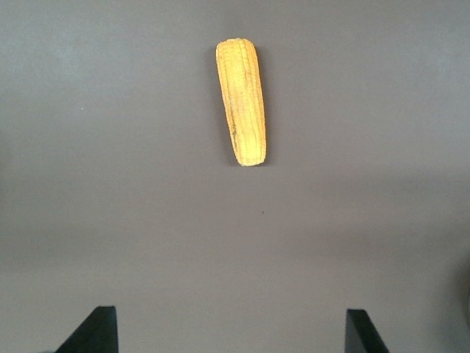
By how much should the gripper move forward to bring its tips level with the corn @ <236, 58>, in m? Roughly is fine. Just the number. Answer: 0.31
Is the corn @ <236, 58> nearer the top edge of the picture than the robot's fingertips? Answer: yes
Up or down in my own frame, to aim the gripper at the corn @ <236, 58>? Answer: up
